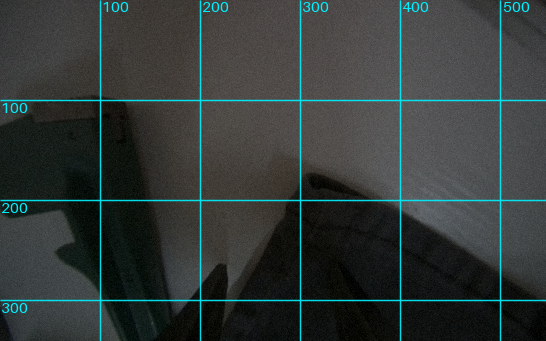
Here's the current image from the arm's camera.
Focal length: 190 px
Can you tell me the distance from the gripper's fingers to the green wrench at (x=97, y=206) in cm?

8cm

